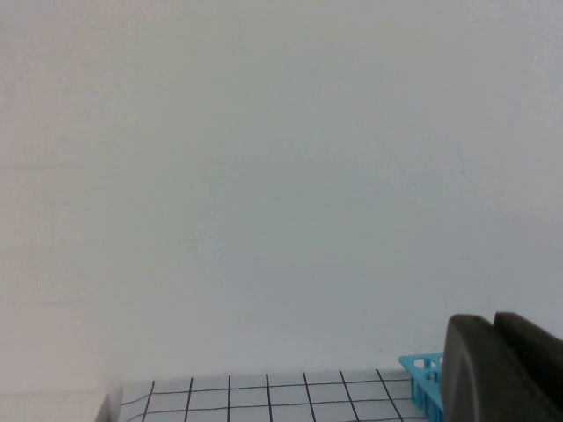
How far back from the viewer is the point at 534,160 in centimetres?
64.7

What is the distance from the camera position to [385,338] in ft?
2.229

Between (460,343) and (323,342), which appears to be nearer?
(460,343)

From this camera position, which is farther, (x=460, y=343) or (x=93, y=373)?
(x=93, y=373)

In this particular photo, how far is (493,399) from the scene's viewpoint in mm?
79

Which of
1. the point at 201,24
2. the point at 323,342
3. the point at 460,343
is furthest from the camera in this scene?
the point at 323,342

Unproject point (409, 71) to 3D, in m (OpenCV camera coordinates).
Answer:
(0.142, -0.164, 0.608)

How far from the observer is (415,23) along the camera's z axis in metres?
0.597

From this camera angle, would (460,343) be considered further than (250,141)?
No

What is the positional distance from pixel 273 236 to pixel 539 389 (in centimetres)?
55.3

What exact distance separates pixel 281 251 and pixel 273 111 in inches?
6.53

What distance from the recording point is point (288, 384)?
65.5 centimetres

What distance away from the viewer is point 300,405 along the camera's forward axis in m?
0.610

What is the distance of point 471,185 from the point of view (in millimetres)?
646

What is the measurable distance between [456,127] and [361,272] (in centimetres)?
20.5

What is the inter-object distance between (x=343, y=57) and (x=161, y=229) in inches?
11.14

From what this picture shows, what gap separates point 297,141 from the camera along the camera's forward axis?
0.612 metres

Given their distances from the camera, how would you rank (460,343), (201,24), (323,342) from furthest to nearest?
(323,342), (201,24), (460,343)

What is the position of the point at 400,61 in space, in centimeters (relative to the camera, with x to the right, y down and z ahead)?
(13.2, -17.4, 60.4)

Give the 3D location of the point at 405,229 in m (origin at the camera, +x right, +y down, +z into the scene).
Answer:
(0.148, 0.016, 0.649)

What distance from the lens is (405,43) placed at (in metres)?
0.600

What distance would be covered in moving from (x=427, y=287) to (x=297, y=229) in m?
0.182

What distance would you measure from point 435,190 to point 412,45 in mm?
170
